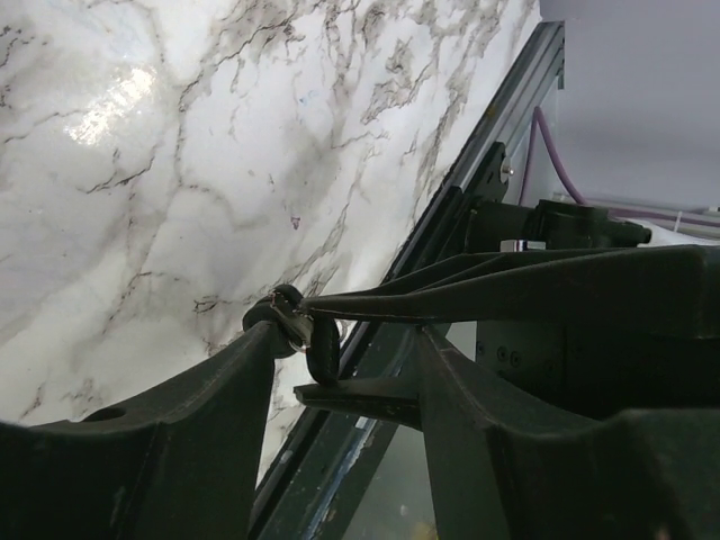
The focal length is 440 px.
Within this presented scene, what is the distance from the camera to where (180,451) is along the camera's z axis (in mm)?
68

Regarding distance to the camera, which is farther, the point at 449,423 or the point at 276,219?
the point at 276,219

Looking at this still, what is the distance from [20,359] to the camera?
151mm

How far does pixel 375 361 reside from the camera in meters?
0.367

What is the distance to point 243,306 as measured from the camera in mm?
230

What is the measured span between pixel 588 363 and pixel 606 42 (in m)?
0.534

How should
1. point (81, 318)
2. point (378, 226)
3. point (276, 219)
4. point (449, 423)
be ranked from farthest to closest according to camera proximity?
point (378, 226), point (276, 219), point (81, 318), point (449, 423)

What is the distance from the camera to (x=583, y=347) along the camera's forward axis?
0.466ft

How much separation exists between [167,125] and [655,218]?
2.318 feet

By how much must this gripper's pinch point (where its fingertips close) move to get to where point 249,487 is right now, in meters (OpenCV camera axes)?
(-0.022, 0.034, -0.040)

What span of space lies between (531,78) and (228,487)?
1.778ft

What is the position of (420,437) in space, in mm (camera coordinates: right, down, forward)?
(63, 177, 483)

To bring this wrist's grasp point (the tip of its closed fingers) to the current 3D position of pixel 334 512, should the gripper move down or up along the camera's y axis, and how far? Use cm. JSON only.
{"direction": "down", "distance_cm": 18.0}

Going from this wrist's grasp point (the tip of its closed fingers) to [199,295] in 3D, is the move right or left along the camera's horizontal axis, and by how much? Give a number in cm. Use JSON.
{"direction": "left", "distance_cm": 7.0}

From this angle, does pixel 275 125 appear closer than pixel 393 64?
Yes

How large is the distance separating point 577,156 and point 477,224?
13.78 inches

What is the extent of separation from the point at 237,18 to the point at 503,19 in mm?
320

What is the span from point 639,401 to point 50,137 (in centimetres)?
19.9

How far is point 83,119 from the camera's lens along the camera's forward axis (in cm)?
14.9

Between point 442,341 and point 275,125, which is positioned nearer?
point 442,341

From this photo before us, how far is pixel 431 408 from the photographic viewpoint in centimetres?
10.4

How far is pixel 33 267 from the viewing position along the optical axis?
14.7 cm

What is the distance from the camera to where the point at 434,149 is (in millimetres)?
361

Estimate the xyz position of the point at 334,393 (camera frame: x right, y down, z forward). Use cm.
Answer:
(-1.0, 4.2, 15.6)

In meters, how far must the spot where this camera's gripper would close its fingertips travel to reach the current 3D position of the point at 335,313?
0.007

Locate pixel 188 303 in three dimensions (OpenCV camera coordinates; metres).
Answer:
(-0.080, 0.013, 0.202)

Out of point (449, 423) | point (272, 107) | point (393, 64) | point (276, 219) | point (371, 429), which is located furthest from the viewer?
point (371, 429)
